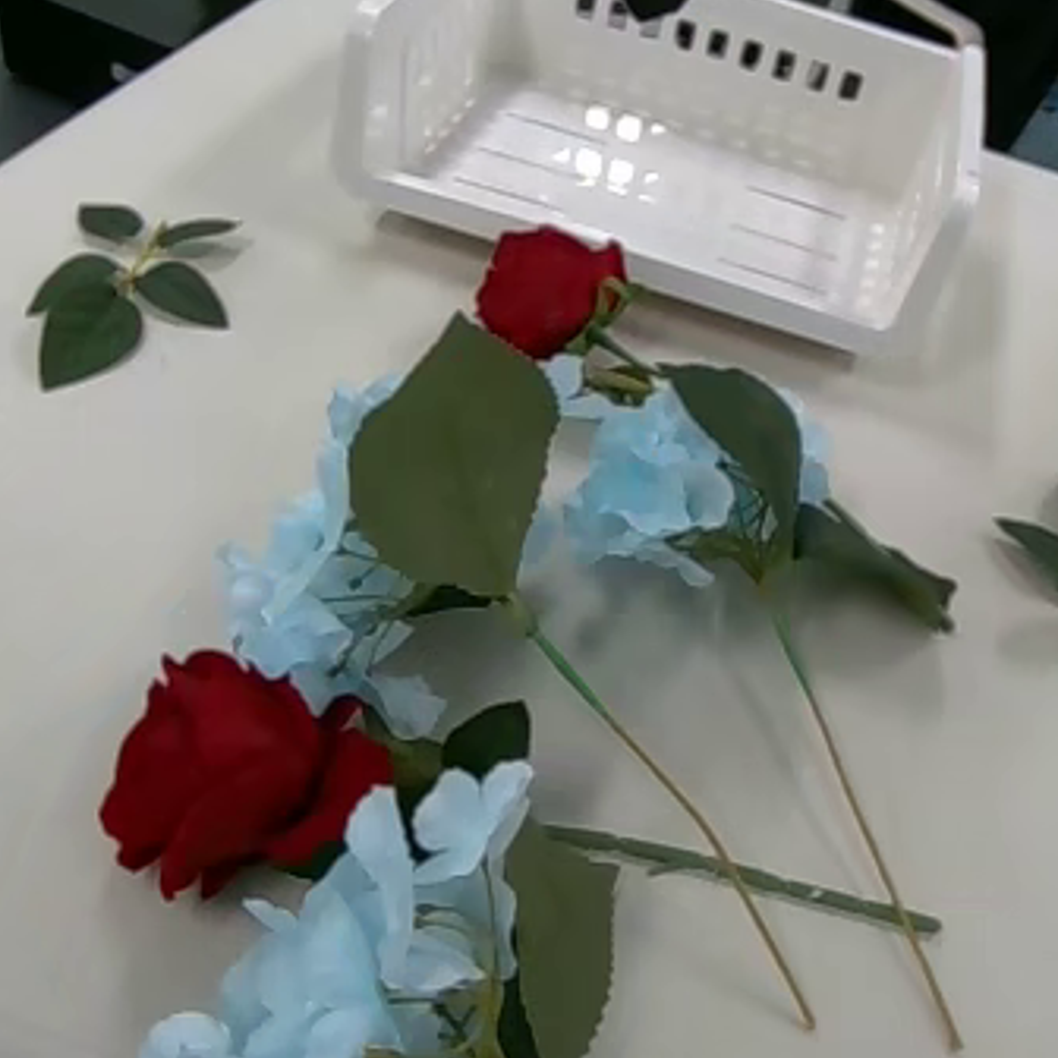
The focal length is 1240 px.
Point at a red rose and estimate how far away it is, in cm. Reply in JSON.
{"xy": [215, 769], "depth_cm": 39.6}
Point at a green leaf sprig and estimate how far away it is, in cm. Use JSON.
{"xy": [89, 313], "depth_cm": 62.9}
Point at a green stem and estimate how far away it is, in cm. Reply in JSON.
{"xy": [659, 861], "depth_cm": 47.8}
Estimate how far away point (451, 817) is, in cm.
31.2
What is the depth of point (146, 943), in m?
0.413
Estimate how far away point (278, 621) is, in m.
0.423
